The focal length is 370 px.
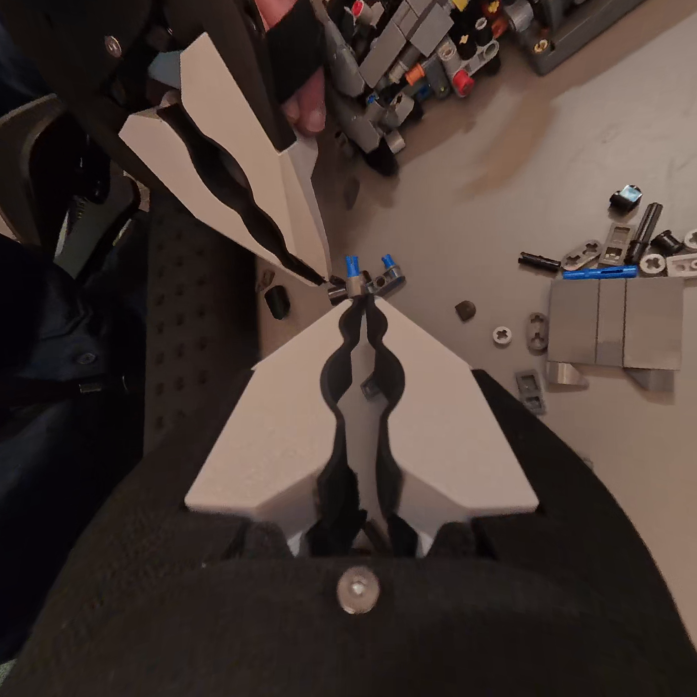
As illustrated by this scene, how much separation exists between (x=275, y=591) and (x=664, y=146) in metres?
0.19

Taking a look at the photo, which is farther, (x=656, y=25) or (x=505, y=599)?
(x=656, y=25)

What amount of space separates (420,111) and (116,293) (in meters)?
0.44

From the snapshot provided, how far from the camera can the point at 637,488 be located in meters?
0.13

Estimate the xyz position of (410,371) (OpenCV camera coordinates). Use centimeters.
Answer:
(1.6, 0.6, 9.4)

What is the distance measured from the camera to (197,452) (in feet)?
0.24

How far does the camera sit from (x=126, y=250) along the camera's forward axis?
510 millimetres

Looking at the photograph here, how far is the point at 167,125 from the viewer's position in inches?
5.66

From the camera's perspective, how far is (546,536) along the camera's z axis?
0.06m

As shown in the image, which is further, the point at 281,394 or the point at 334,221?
the point at 334,221

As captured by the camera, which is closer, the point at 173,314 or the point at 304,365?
the point at 304,365

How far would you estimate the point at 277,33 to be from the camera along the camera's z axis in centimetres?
13.4

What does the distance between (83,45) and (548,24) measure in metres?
0.18

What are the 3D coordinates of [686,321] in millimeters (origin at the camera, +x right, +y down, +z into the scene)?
(119, -10, 124)

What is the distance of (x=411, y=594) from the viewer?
0.164ft

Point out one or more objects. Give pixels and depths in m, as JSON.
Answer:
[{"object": "half-built model car", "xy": [470, 14], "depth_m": 0.156}, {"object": "office chair", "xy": [43, 180], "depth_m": 0.232}, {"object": "grey bench", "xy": [542, 162], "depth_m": 0.158}]

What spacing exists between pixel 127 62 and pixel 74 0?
0.02 metres

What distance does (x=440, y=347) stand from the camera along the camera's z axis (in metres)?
0.10
